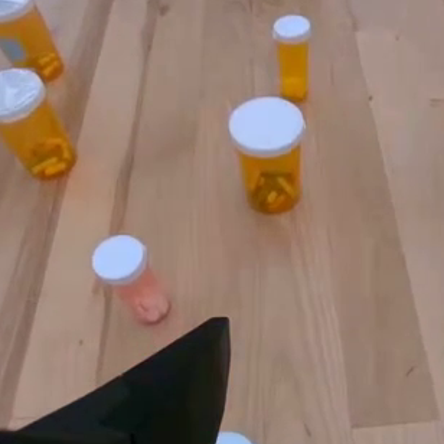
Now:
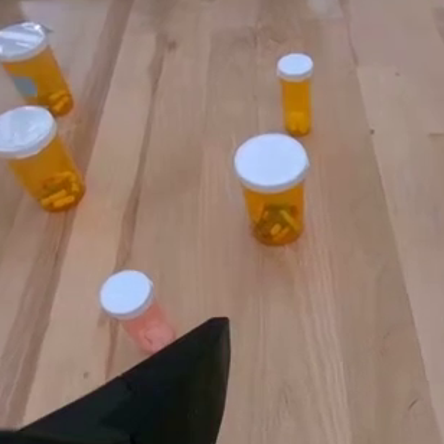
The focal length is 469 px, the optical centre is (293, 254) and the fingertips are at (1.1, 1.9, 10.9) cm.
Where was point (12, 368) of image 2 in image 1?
[6, 336]
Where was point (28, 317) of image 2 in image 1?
[20, 286]
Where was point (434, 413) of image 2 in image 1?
[432, 380]
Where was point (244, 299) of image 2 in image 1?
[240, 267]
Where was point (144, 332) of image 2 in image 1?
[139, 300]
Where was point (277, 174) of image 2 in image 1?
[272, 139]
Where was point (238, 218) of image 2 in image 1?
[234, 185]
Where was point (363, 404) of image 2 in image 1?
[361, 371]
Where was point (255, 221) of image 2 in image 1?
[251, 188]
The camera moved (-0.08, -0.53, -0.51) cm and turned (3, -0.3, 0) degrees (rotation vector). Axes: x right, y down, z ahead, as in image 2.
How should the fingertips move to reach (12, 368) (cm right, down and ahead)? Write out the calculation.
In image 1: (6, 336)
Lens distortion: small
Without the rotation = (6, 336) rotated by (-3, 0.3, 0) degrees = (6, 361)
Shift in y = 361 - 368 = -7 px, too small to triangulate
Depth by eye ≈ 28.5 cm
Right of the camera ≈ -17.3 cm
Down from the camera ≈ 7.0 cm
From the fingertips = (right, down, depth) - fingertips = (-17.3, 7.0, 28.5) - (1.1, 1.9, 10.9) = (-18.4, 5.1, 17.6) cm
If I closed now, would that point be between the fingertips? no
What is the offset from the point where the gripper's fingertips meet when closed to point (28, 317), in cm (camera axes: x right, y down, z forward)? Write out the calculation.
In image 1: (20, 286)
Lens distortion: small
Without the rotation = (20, 286) rotated by (-3, 0.3, 0) degrees = (22, 311)
Shift in x = 22 - 28 = -6 px, too small to triangulate
Depth by eye ≈ 30.4 cm
Right of the camera ≈ -17.4 cm
Down from the camera ≈ 4.2 cm
From the fingertips = (right, down, depth) - fingertips = (-17.4, 4.2, 30.4) - (1.1, 1.9, 10.9) = (-18.5, 2.3, 19.5) cm
If I closed now, would that point be between the fingertips? no
